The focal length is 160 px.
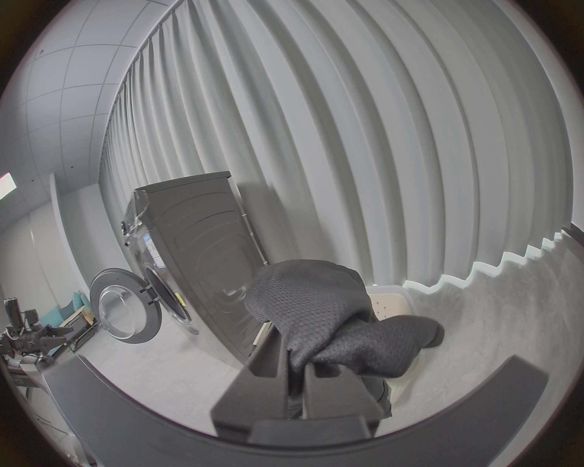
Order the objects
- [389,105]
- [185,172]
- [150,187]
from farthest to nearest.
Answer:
1. [185,172]
2. [389,105]
3. [150,187]

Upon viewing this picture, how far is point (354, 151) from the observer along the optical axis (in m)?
0.591

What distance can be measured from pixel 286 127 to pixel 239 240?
0.584 m

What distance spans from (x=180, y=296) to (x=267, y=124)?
792mm

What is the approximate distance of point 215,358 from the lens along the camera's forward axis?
2.262 feet

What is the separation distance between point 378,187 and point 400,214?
167mm

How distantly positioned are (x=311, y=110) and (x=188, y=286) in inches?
31.11

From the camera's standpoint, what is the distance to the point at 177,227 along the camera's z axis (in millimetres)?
433

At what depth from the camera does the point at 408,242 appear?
65.1 centimetres

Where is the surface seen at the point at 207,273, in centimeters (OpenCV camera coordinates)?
(-29.5, 14.1, 49.6)

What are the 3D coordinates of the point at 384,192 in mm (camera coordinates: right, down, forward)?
(370, -165, 578)

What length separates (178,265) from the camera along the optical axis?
41.2cm

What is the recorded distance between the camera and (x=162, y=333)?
1.010 m

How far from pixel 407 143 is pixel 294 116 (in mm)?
489

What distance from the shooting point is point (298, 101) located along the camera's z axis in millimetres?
556

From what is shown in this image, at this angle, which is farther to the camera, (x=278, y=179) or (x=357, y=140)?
(x=278, y=179)

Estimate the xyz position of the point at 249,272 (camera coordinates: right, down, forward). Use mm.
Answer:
(-191, 177, 676)

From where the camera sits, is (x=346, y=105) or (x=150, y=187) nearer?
(x=150, y=187)

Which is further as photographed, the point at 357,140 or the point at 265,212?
the point at 265,212

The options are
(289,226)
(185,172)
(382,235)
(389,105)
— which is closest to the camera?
(389,105)

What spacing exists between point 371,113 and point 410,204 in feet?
1.327

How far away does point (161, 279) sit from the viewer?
0.473 m

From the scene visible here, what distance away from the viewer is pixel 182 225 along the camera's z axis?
1.473 ft
